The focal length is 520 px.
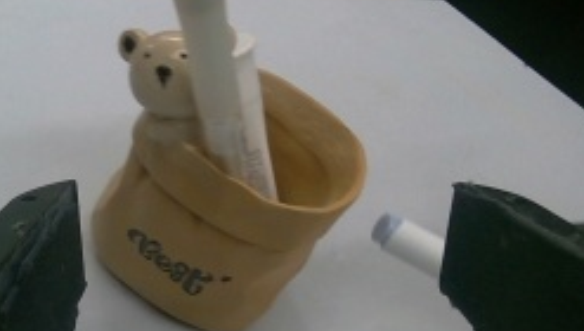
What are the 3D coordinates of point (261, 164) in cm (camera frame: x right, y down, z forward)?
(-1.2, 0.0, 18.9)

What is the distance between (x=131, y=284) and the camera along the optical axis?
0.610 feet

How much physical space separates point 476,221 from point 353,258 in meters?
0.170

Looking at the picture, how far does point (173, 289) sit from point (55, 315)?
101mm

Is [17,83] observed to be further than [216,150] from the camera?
Yes

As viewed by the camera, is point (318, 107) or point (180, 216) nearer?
point (180, 216)

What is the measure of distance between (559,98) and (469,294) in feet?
1.683

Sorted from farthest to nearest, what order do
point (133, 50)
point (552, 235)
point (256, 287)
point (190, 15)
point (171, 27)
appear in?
point (171, 27)
point (256, 287)
point (133, 50)
point (190, 15)
point (552, 235)

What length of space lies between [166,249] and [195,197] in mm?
27

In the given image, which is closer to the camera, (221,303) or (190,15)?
(190,15)

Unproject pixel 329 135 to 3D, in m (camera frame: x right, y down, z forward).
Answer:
(0.013, -0.011, 0.197)

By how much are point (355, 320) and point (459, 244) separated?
145 mm

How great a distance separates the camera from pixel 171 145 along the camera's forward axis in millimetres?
152

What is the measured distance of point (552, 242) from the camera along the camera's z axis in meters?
0.081

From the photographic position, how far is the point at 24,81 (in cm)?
25.5

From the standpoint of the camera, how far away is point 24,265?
2.65 inches

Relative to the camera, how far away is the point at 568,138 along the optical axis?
485mm

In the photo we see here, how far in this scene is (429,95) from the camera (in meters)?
0.438

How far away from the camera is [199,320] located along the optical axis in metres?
0.185

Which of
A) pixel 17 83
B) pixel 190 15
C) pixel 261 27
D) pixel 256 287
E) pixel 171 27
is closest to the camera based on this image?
pixel 190 15

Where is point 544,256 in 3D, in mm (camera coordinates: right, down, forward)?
(37, 14, 82)

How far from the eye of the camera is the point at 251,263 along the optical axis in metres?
0.165

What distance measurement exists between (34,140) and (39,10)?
120 mm
